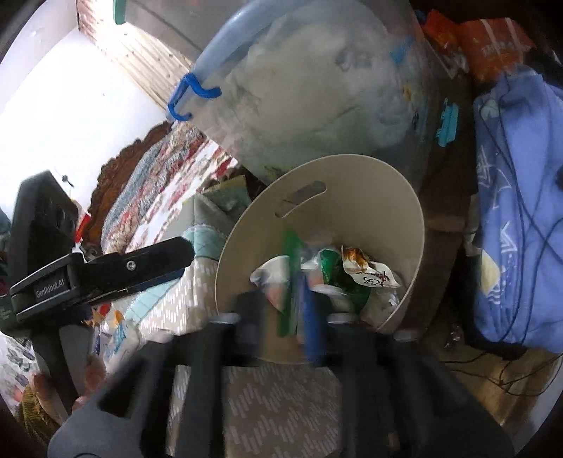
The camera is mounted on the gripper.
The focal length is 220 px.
### Say how far pixel [379, 244] is from pixel [163, 187].
(A) 101 centimeters (B) 70 centimeters (C) 49 centimeters (D) 146 centimeters
(D) 146 centimeters

### Say how far pixel [267, 141] is from pixel [355, 328].
(A) 7 centimeters (B) 18 centimeters (C) 11 centimeters (D) 30 centimeters
(D) 30 centimeters

### Say how far pixel [176, 263] is from pixel [361, 54].
(A) 25 centimeters (B) 13 centimeters
(A) 25 centimeters

### the depth at pixel [267, 141]?
(A) 18 centimeters (B) 10 centimeters (C) 6 centimeters (D) 32 centimeters
(D) 32 centimeters

### Would you say pixel [176, 263] or pixel [355, 328] is farther from the camera?
(A) pixel [176, 263] (B) pixel [355, 328]
(A) pixel [176, 263]

### Report the depth value at pixel [379, 244].
(A) 50 centimeters (B) 14 centimeters (C) 93 centimeters (D) 26 centimeters
(D) 26 centimeters

